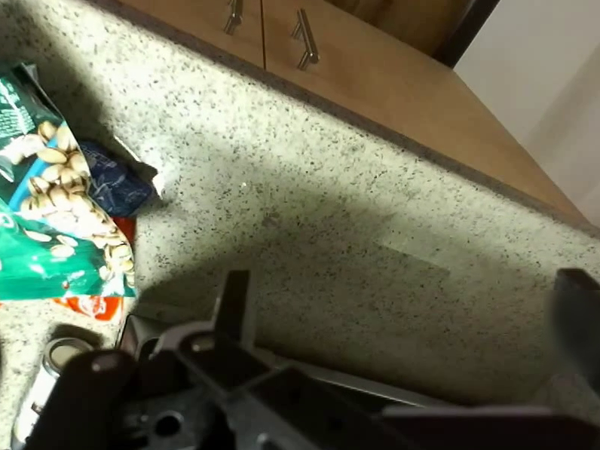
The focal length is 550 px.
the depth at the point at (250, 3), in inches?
The depth is 33.9 in.
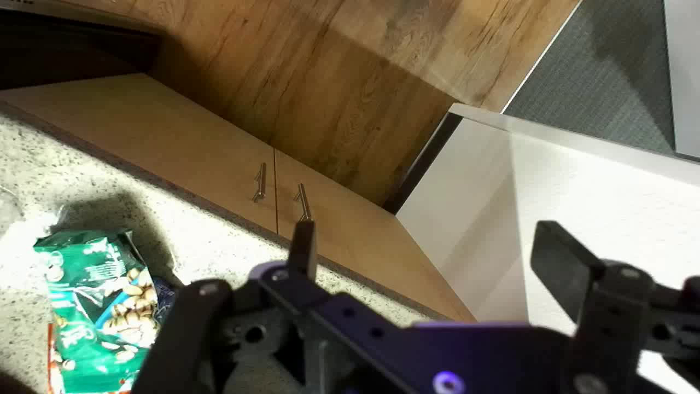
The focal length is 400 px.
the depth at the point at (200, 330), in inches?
The depth is 3.6 in.
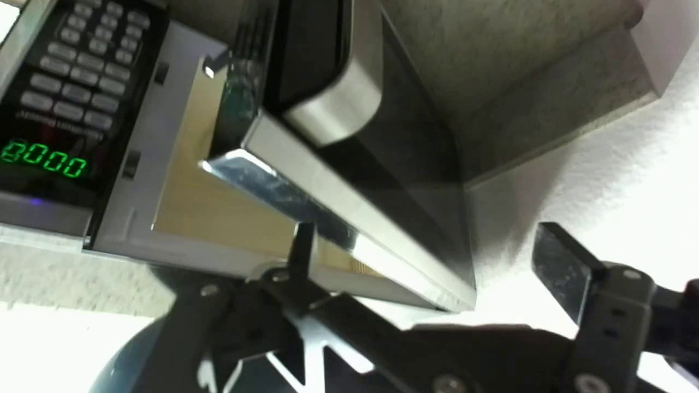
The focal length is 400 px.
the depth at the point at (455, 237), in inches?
The depth is 18.0 in.
